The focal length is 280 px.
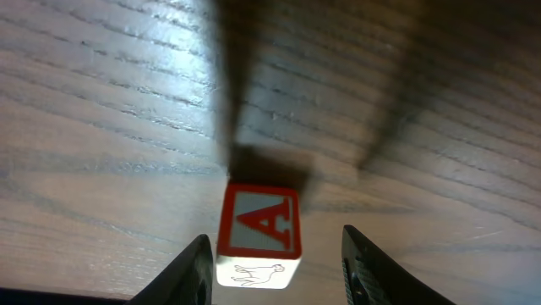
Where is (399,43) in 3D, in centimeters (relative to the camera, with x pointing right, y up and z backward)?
(3.3, 2.7, -6.8)

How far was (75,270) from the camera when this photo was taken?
0.18m

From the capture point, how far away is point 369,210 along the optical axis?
0.406 feet

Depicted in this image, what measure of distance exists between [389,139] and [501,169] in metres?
0.05

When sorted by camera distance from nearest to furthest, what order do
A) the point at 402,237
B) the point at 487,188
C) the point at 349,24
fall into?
1. the point at 349,24
2. the point at 487,188
3. the point at 402,237

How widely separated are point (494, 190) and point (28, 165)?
0.608 feet

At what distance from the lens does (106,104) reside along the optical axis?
83 millimetres

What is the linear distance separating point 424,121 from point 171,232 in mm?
126

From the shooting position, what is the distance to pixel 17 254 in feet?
0.54

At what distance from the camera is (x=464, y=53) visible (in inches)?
2.74

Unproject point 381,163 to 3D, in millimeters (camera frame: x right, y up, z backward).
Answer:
(42, -4, -101)

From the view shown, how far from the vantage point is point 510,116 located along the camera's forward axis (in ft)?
0.28

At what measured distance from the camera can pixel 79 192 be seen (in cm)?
11.7

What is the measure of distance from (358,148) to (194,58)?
0.06 metres

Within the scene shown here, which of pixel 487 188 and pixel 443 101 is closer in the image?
pixel 443 101

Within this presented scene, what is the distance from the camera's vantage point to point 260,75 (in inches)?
2.97

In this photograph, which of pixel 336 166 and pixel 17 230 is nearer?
pixel 336 166

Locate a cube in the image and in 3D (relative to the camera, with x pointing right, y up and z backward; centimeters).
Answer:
(259, 222), at (-0.3, -2.5, -9.6)
